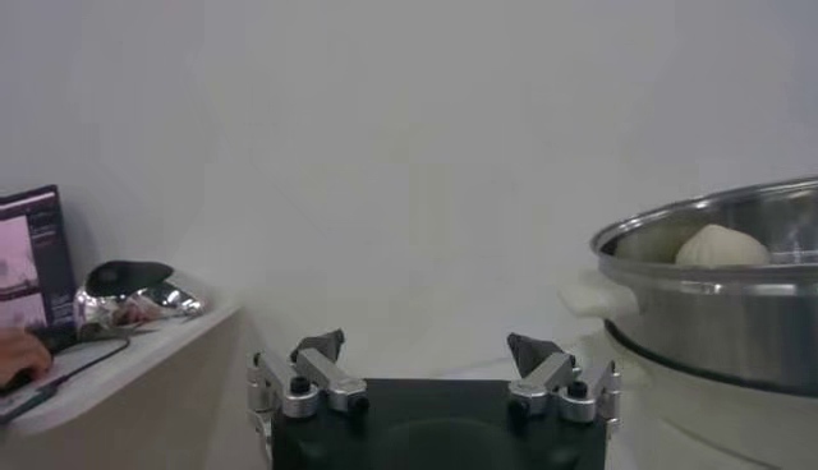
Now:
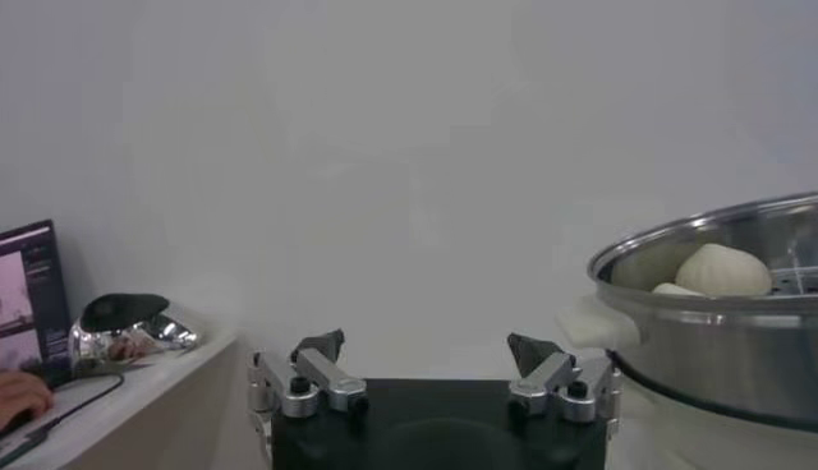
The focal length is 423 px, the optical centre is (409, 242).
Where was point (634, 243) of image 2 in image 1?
[638, 222]
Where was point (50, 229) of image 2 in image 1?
[55, 194]
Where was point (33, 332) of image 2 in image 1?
[38, 296]
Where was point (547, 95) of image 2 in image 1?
[556, 74]
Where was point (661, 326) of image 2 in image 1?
[660, 296]
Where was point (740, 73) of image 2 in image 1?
[751, 58]
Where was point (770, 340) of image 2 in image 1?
[765, 308]
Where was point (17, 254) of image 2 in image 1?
[21, 218]
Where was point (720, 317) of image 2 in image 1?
[718, 286]
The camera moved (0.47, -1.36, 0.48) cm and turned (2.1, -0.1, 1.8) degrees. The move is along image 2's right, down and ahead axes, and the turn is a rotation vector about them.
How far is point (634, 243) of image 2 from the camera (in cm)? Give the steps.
In image 1: (638, 222)
Lens distortion: small
Corrected for the turn = (638, 222) rotated by (-2.1, 0.1, -1.8) degrees = (638, 230)
Shift in y = 230 − 243 = -13 px
Pixels from centre = 230 − 242 = -12 px
Depth = (focal length × move down − pixels from centre × move ahead) ÷ shift = (423 × (-1.36) − (-12) × 0.48) ÷ (-13) = (-575.28 − (-5.76)) ÷ (-13) = -569.52 ÷ (-13) = 43.8 cm
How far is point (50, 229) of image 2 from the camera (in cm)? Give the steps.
In image 1: (55, 194)
Lens distortion: small
Corrected for the turn = (55, 194) rotated by (-2.1, 0.1, -1.8) degrees = (56, 221)
Shift in y = 221 − 229 = -8 px, too small to triangulate
Depth by eye ≈ 66.2 cm
